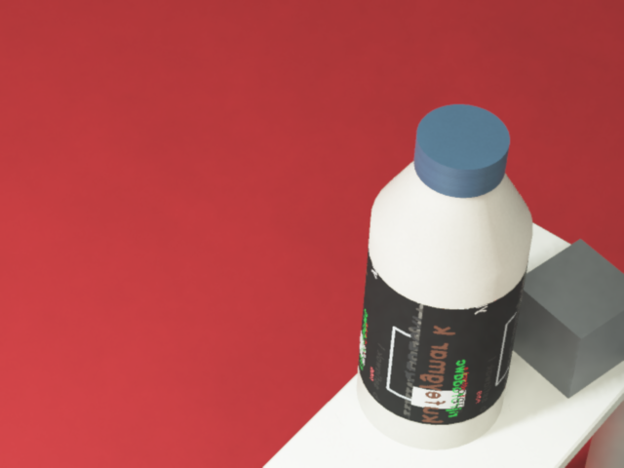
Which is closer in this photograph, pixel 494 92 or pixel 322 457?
pixel 322 457

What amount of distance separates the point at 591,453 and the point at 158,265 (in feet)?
1.061

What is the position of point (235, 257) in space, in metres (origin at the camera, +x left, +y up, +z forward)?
(0.041, -0.013, 1.056)

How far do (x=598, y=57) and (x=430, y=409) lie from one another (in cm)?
52.2

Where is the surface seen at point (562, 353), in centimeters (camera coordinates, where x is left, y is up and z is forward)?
(-9.1, -4.3, 72.1)

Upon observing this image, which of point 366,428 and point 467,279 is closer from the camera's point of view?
point 467,279

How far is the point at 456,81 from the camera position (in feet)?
3.793

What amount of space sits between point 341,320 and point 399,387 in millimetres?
336

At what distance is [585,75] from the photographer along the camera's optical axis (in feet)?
3.817

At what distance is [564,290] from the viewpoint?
0.723m

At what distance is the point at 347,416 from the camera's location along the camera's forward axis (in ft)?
2.372

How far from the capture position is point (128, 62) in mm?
1156

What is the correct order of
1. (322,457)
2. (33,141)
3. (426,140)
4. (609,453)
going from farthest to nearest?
(33,141), (609,453), (322,457), (426,140)

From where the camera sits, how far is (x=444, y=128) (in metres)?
0.638

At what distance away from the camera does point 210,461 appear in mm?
965

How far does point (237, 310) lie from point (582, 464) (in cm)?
19.5

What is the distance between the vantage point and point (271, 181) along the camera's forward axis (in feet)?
3.592

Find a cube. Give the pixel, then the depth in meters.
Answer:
(572, 318), 0.713 meters
